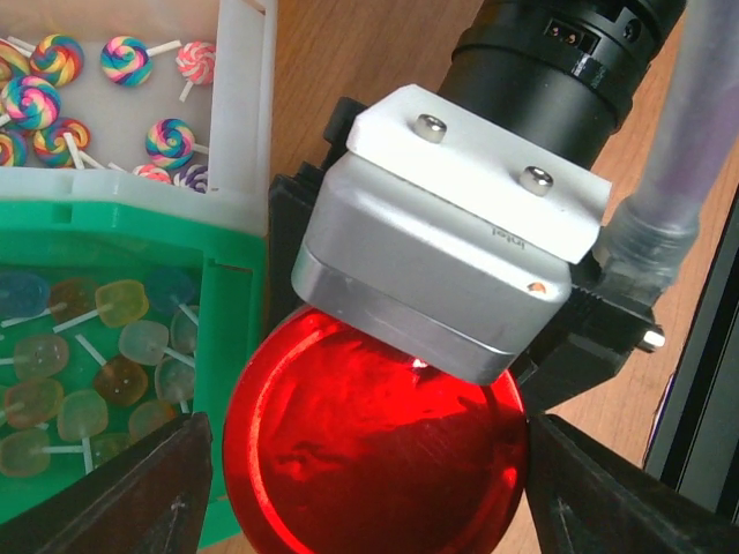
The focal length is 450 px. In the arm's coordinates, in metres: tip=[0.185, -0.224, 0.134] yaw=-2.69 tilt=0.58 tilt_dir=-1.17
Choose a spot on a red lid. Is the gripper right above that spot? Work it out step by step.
Red lid: at (360, 450)
Where the gripper would land: (368, 442)
Error right in the image ≈ -0.001 m
Error up in the image ≈ 0.000 m
Image right, in the arm's axes = (cos(yaw), sin(yaw)) = (cos(-2.69), sin(-2.69)) = (-0.900, -0.436)
Image up, in the arm's axes = (-sin(yaw), cos(yaw)) = (0.436, -0.900)
Move = error right · image right + error up · image up = -0.001 · (-0.900, -0.436) + 0.000 · (0.436, -0.900) = (0.001, 0.000) m
New position = tip + move = (0.185, -0.224) + (0.001, 0.000) = (0.186, -0.224) m
Distance to move = √(0.001² + 0.000²) = 0.001 m
Lined up (within 0.02 m)? 0.001 < 0.02, so yes
